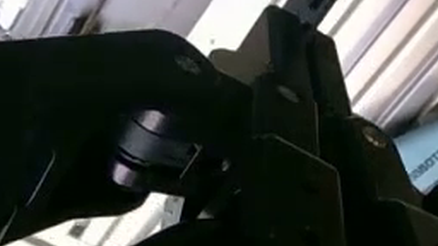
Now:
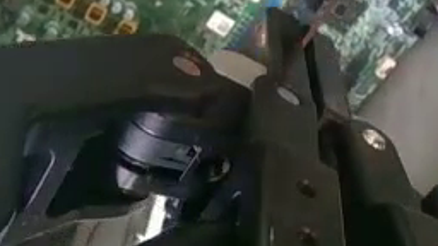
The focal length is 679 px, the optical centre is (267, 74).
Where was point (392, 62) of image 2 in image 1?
out of view
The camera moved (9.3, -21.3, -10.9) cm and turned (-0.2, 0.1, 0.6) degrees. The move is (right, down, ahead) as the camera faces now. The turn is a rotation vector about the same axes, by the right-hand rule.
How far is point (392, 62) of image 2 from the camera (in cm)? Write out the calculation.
Match in image 1: out of view, so can't triangulate
Depth: about 39.5 cm
